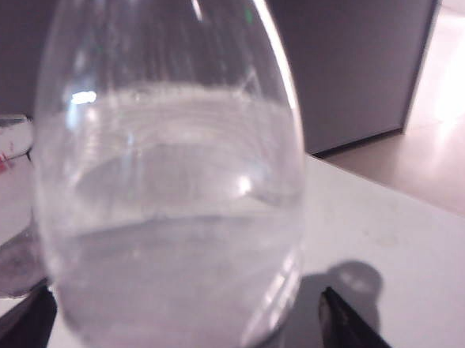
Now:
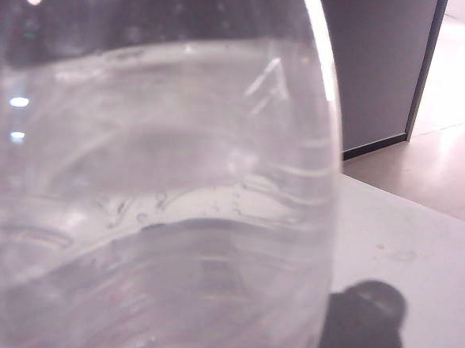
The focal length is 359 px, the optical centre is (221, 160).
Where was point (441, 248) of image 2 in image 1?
[419, 233]
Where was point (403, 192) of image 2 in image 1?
[397, 184]
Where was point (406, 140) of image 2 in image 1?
[402, 133]
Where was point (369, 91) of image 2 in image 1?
[365, 86]
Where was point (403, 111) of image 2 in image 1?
[399, 105]
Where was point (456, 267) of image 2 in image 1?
[431, 249]
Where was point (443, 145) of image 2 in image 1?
[438, 139]
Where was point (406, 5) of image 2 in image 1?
[403, 0]
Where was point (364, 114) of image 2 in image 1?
[360, 108]
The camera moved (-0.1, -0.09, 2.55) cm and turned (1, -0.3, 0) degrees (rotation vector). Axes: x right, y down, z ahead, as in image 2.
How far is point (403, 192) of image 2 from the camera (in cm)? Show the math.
Match in image 1: (397, 184)
Lens distortion: small
Corrected for the turn = (397, 184) rotated by (-1, 0.3, 0) degrees = (400, 190)
Shift in x = 400 - 403 = -3 px, too small to triangulate
Depth ≈ 170.0 cm
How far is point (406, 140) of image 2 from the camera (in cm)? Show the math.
Match in image 1: (402, 133)
Lens distortion: small
Corrected for the turn = (402, 133) rotated by (-1, 0.3, 0) degrees = (404, 139)
Shift in x = 404 - 406 = -2 px, too small to triangulate
Depth ≈ 214.8 cm
